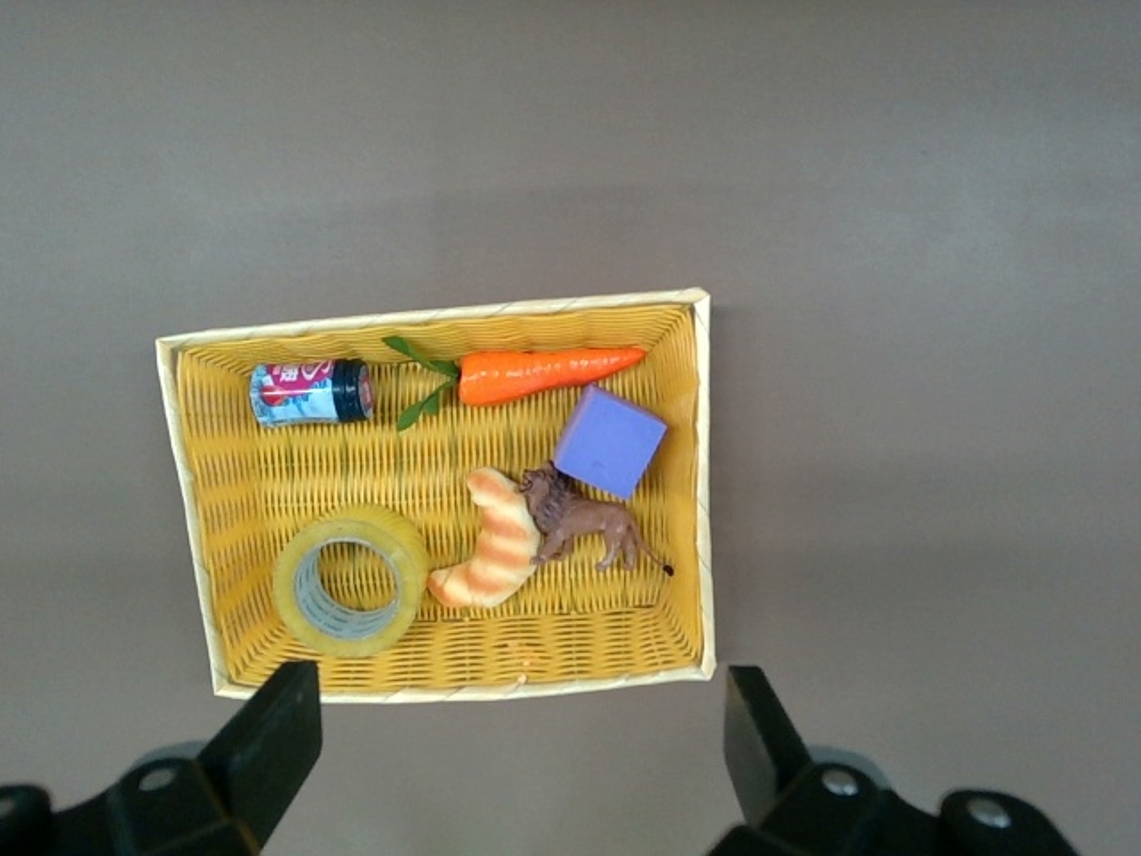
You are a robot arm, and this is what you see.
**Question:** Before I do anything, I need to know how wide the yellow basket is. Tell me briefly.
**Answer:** 383 millimetres wide.

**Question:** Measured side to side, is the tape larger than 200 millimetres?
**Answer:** no

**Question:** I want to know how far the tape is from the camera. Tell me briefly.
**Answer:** Around 543 millimetres.

